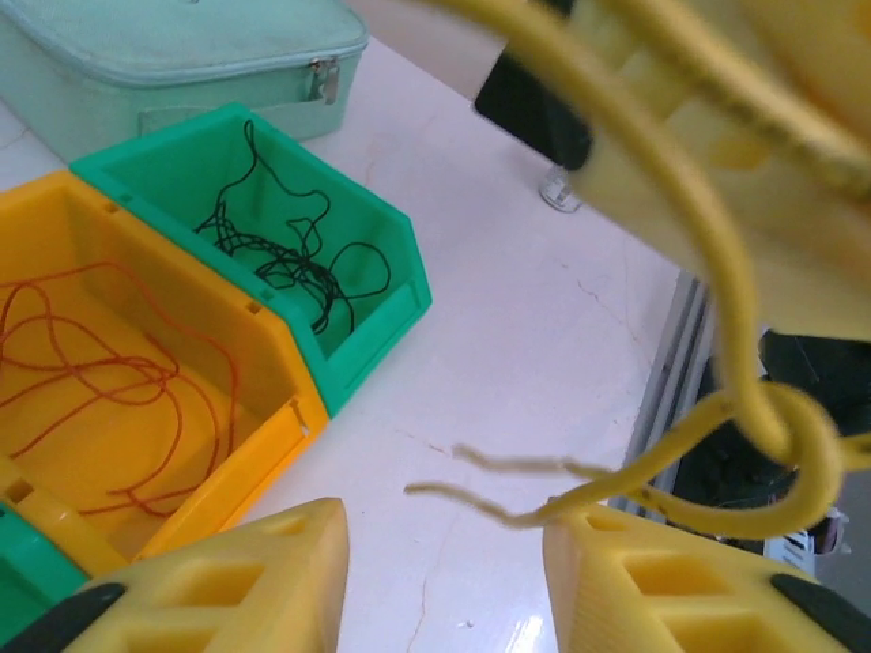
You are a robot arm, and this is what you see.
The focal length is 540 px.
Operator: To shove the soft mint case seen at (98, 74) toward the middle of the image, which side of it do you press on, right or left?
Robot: Left
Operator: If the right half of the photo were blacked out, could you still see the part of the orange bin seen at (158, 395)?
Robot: Yes
